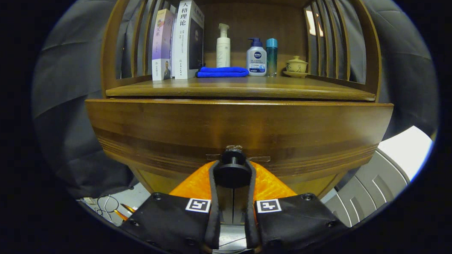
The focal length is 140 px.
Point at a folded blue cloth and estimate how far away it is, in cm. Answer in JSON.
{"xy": [222, 72], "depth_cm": 34.7}
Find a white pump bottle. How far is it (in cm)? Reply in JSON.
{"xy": [223, 47], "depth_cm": 37.7}
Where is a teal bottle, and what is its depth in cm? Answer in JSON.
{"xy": [271, 56], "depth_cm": 38.8}
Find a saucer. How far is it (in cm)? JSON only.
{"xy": [296, 74], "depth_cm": 40.0}
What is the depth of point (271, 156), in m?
0.153
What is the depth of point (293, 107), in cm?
13.4
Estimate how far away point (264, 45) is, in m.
0.460
